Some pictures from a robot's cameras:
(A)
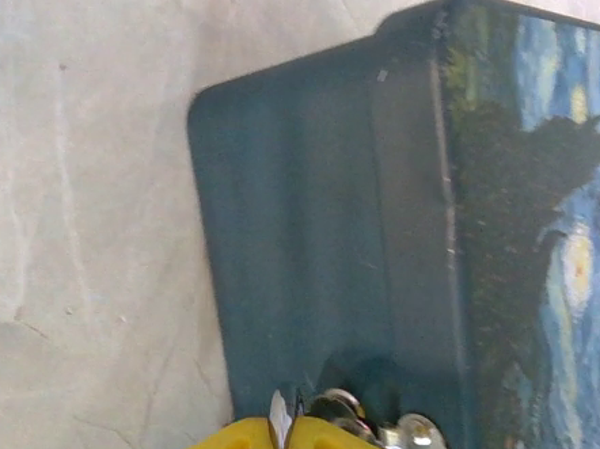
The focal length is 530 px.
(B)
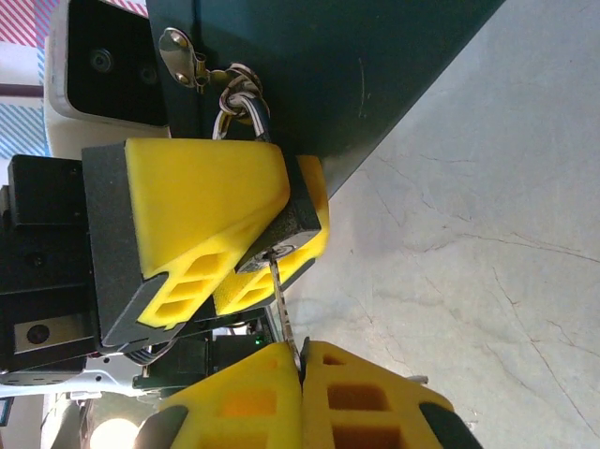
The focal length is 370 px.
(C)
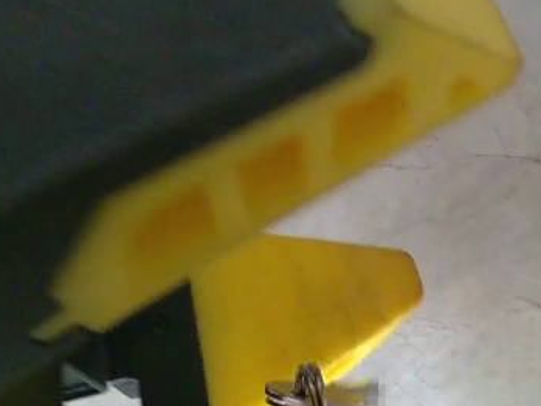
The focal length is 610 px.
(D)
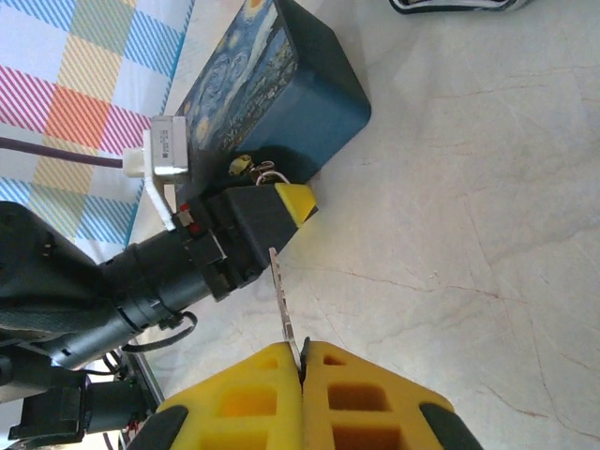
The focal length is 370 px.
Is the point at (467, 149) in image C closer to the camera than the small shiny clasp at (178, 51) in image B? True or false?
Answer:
False
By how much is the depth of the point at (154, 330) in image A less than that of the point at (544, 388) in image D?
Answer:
3.3 centimeters
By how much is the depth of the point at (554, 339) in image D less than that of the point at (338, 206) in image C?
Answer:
6.2 centimeters
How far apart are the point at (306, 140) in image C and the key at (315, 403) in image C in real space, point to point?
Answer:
4.9 centimeters
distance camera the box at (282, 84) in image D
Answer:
22.8 centimeters
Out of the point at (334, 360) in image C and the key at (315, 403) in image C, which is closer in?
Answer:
The key at (315, 403) in image C
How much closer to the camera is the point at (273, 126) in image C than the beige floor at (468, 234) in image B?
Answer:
11.5 centimeters
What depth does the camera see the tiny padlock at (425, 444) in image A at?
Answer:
10.1 centimeters
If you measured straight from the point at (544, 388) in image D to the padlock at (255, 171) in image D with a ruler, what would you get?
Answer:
21.0 centimeters
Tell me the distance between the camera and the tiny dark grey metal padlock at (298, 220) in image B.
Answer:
8.7 centimeters
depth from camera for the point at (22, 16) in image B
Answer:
51.8 centimeters
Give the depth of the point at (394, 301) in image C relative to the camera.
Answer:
14.8 centimeters
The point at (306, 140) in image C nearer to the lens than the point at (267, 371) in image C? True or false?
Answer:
True
